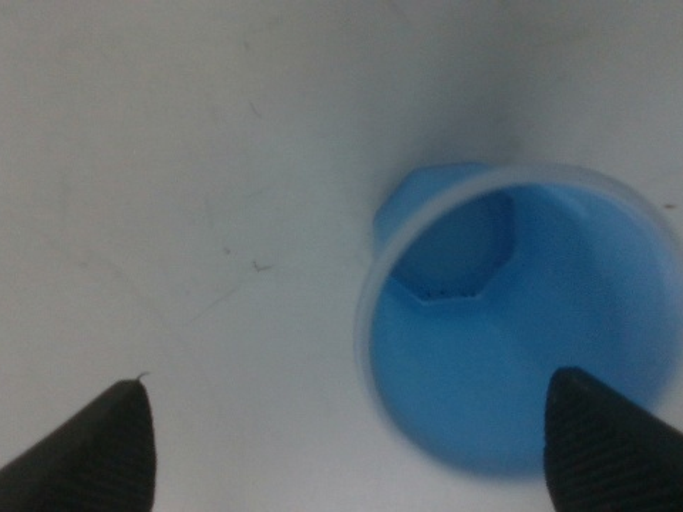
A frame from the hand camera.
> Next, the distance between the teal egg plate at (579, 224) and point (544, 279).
This photo doesn't show any teal egg plate.
